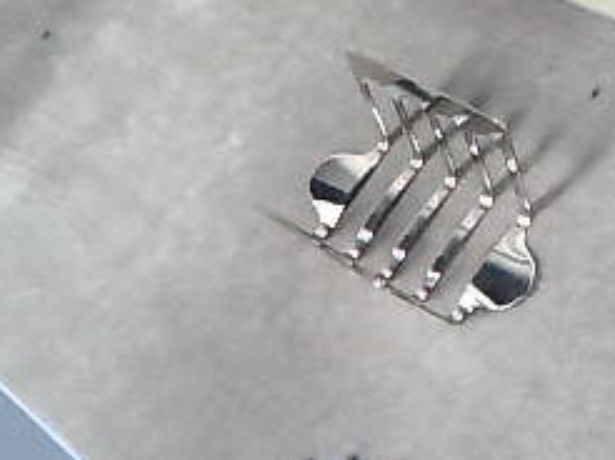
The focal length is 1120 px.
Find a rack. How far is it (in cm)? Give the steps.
Position in the image: (431, 188)
Edge pixels: (387, 289), (471, 105)
Span in the image = sqrt((471 - 387)^2 + (289 - 105)^2) = 202 px
Actual span: about 8.7 cm
Distance = focal length * actual span / span in the image = 1120 * 8.7 / 202 = 48.2 cm
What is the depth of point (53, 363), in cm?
52.0
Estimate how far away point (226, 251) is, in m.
0.504
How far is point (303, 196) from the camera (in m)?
0.497
